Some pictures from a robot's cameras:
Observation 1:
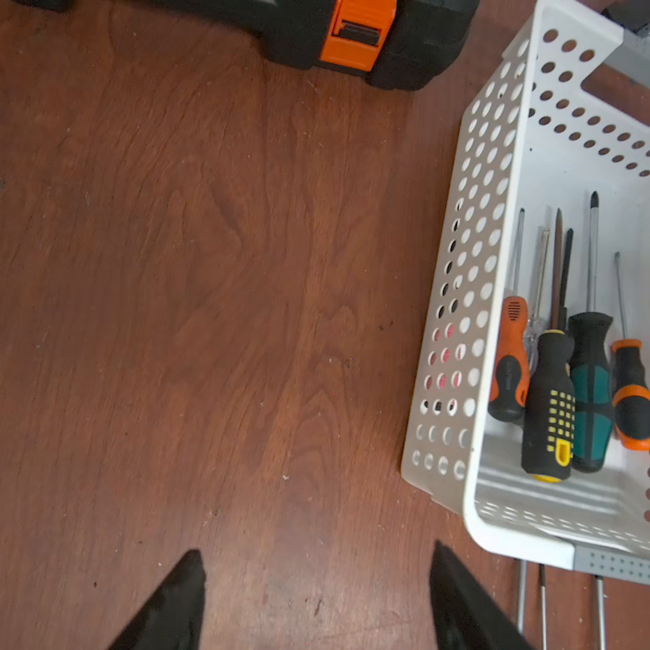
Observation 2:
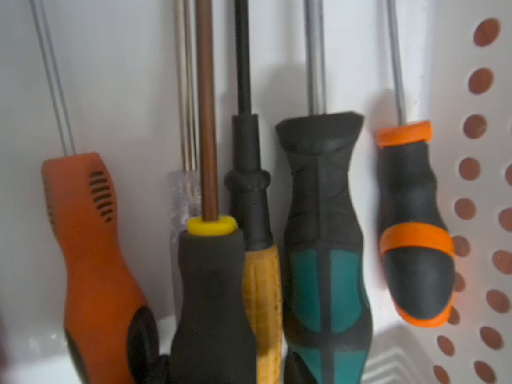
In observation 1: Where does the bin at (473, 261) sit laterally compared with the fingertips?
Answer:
right by 9.3cm
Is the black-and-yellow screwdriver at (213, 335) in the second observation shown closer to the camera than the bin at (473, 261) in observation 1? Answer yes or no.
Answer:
yes
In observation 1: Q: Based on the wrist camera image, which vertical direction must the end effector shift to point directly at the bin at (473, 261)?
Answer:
up
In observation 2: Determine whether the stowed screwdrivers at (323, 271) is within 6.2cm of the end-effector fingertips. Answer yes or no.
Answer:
yes
